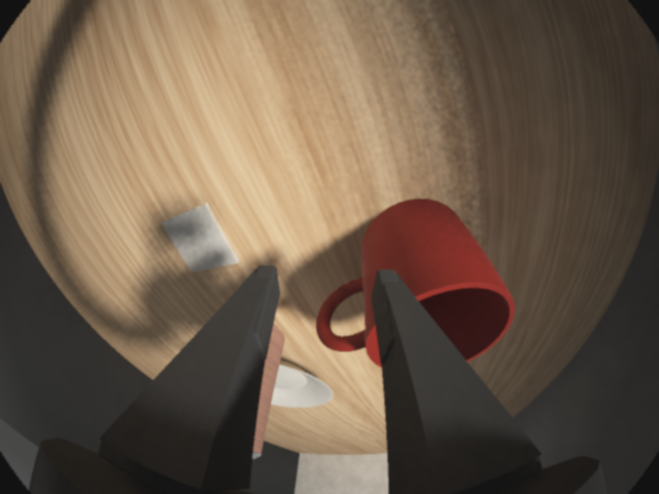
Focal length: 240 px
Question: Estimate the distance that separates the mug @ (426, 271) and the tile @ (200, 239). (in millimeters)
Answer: 166

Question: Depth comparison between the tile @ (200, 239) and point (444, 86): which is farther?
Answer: tile @ (200, 239)

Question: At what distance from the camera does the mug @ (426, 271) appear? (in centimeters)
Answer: 9.4

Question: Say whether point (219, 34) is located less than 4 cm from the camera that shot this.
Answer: Nope

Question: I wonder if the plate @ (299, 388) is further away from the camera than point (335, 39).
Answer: Yep

